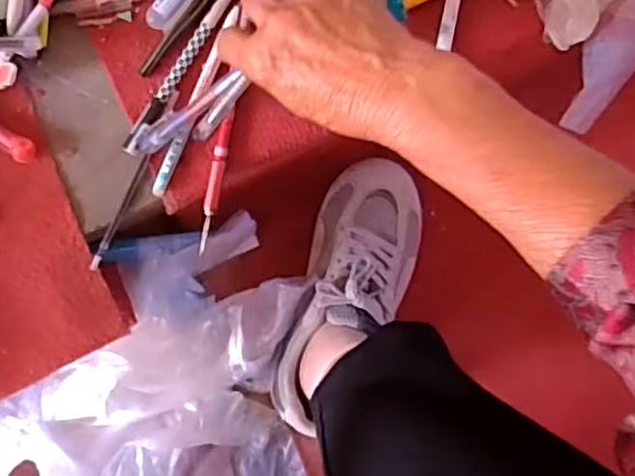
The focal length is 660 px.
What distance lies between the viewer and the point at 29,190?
16.24 inches

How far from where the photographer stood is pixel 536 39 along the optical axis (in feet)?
1.563

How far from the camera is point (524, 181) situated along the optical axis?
0.303m

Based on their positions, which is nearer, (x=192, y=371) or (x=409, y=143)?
(x=409, y=143)

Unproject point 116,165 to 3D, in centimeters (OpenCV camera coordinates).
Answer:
(-13.5, -4.8, 42.6)

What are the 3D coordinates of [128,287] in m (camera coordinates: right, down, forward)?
(-0.159, 0.041, 0.540)

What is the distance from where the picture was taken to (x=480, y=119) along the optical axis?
0.307 m

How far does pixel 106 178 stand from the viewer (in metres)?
0.426

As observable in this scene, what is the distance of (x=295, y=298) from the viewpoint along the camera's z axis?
55.6 cm

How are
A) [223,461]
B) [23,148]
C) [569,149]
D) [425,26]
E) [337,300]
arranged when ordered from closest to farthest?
[569,149] < [23,148] < [425,26] < [337,300] < [223,461]

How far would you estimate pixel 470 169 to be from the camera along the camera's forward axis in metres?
0.312

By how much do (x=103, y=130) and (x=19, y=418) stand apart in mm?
292

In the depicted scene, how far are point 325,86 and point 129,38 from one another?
171mm

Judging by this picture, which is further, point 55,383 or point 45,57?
point 55,383

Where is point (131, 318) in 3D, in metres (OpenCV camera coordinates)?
(-0.154, 0.066, 0.533)

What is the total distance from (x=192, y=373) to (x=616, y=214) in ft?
1.251

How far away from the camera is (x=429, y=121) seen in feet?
1.026

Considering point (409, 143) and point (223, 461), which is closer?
point (409, 143)

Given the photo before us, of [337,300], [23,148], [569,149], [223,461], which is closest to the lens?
[569,149]

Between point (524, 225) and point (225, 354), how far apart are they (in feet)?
1.075

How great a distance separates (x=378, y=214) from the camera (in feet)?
1.933

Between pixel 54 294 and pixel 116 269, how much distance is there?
107 mm
